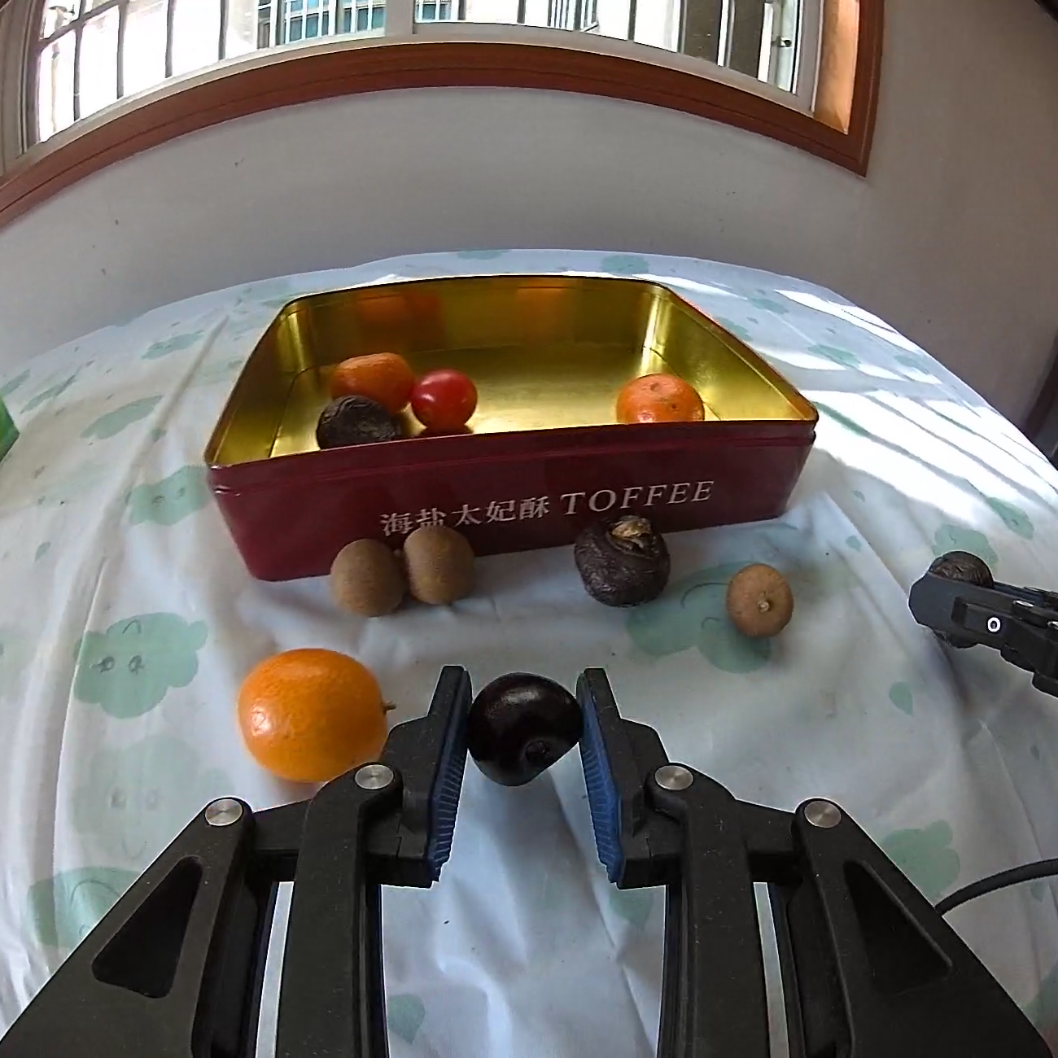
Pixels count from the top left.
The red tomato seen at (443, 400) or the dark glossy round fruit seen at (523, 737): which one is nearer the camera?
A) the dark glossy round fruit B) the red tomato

A) the dark glossy round fruit

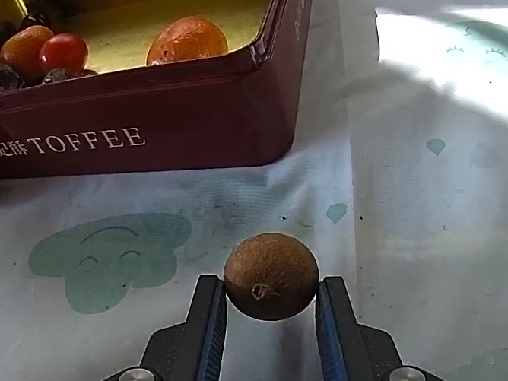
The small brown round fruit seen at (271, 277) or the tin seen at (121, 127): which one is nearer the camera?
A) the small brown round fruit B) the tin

A) the small brown round fruit

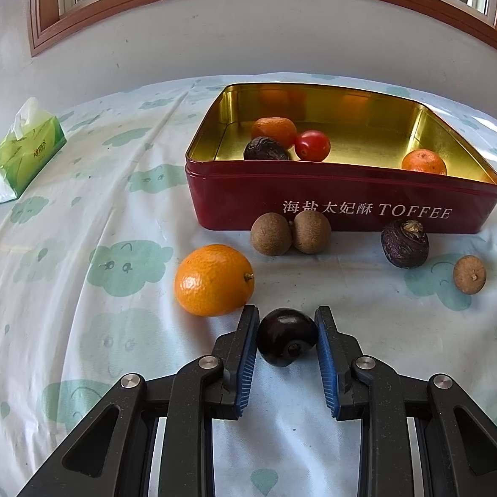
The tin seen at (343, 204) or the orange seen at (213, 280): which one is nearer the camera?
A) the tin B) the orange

B) the orange

